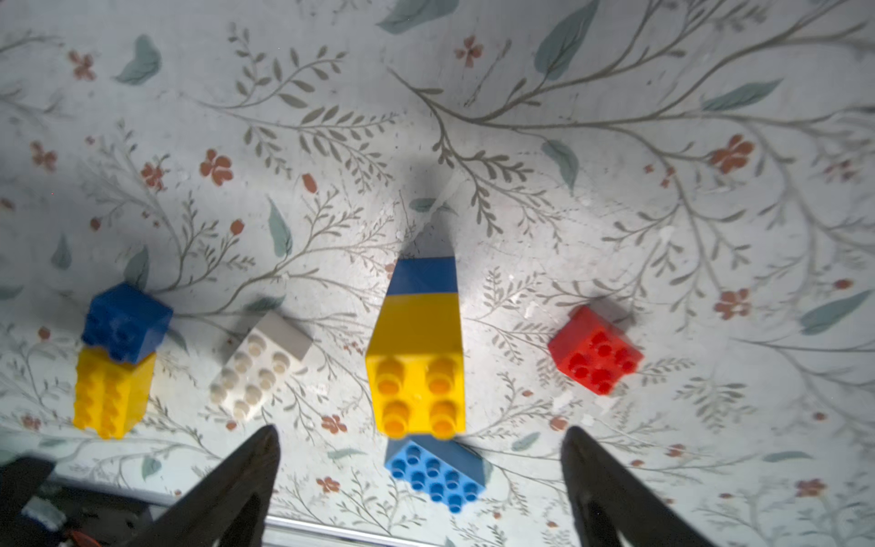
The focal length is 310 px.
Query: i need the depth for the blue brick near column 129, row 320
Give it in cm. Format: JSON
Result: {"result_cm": 17.3}
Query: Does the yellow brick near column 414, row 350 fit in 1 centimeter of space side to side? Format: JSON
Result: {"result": false}
